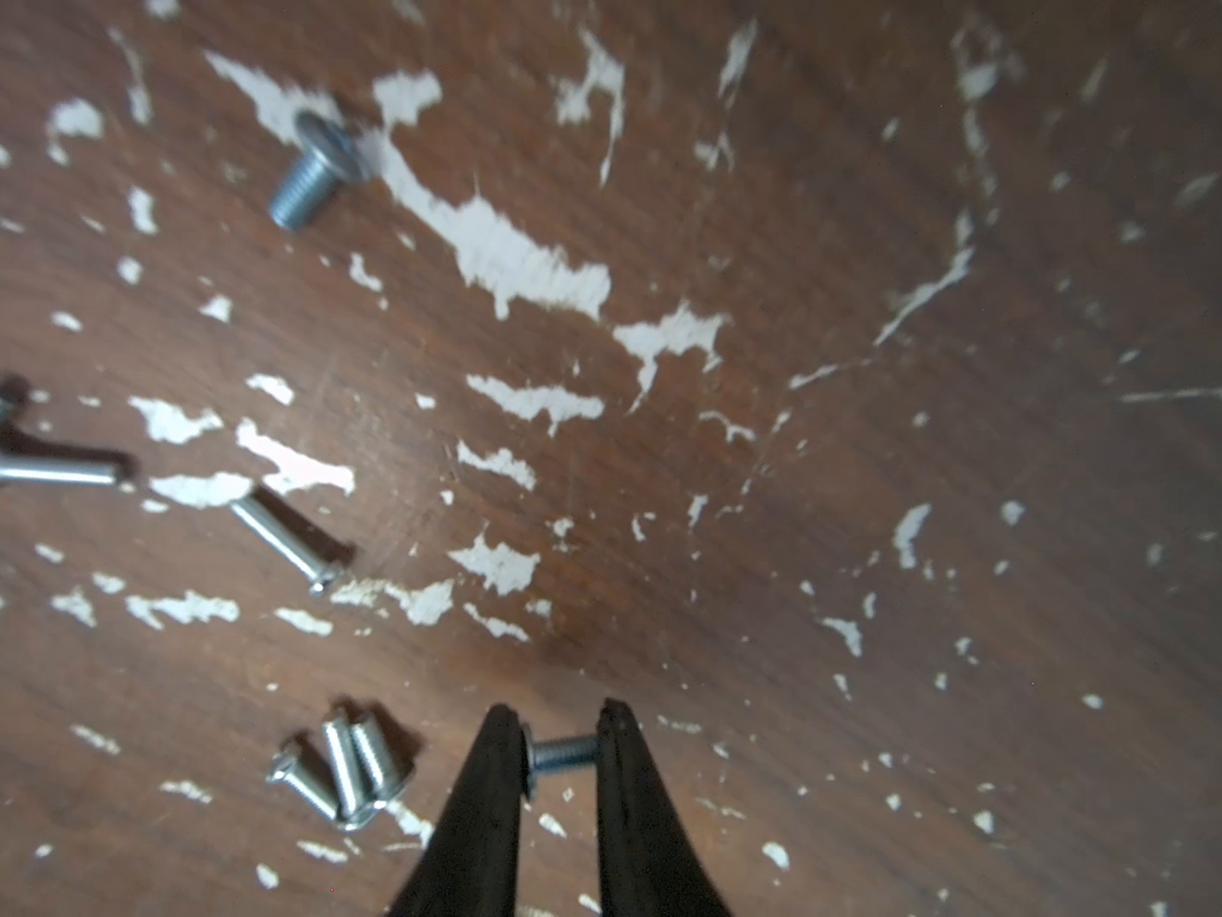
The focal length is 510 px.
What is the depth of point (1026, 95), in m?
0.078
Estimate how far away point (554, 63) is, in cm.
7.7
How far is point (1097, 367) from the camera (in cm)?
8.9
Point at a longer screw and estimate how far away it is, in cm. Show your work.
Pixel: (260, 520)
Edges: (245, 496), (329, 583)
Apparent size = √((329 - 245)² + (583 - 496)²) = 121 px
Actual size ≈ 2.1 cm
Depth = focal length · actual size / apparent size = 510 · 2.1 / 121 = 8.9 cm
